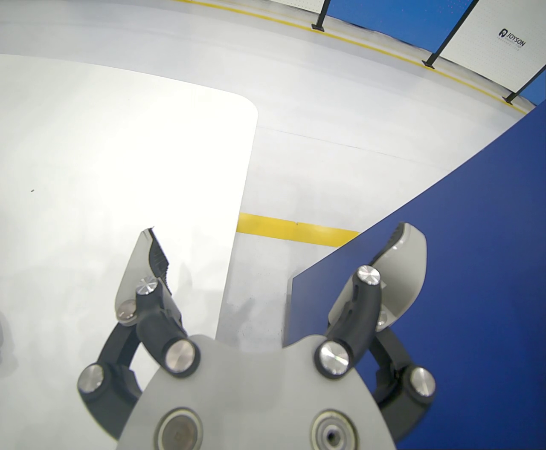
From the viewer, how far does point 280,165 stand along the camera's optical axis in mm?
1034

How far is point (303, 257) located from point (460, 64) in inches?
123.25

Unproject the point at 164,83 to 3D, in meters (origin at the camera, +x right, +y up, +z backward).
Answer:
(-0.172, 0.219, -0.329)

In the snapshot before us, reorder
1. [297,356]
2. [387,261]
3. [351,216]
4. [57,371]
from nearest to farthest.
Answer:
[297,356]
[387,261]
[57,371]
[351,216]

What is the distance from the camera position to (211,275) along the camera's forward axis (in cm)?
20.7

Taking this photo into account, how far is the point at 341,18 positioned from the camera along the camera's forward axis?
200.9 centimetres

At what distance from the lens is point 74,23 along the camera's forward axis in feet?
4.551

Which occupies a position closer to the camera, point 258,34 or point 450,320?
point 450,320

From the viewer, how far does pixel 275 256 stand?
79.5 cm

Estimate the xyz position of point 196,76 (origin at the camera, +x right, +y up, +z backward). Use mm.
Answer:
(-454, 887, -1264)

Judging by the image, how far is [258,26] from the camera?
1.762m

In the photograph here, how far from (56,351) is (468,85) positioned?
3644 millimetres

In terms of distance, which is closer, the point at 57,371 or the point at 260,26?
the point at 57,371

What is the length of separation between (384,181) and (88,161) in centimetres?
125.3

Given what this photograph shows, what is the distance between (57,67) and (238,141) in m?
0.341

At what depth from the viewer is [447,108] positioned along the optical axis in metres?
1.730

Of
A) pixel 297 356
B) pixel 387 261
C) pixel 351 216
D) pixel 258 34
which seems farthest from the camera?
pixel 258 34

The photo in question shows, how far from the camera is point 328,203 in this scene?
0.973 m

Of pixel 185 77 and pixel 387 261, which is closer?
pixel 387 261

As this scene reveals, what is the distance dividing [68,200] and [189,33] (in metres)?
1.957

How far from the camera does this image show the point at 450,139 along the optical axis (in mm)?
1496

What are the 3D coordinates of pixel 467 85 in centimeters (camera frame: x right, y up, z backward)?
(235.0, 152.8, -217.2)

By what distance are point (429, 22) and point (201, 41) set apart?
2.298 metres
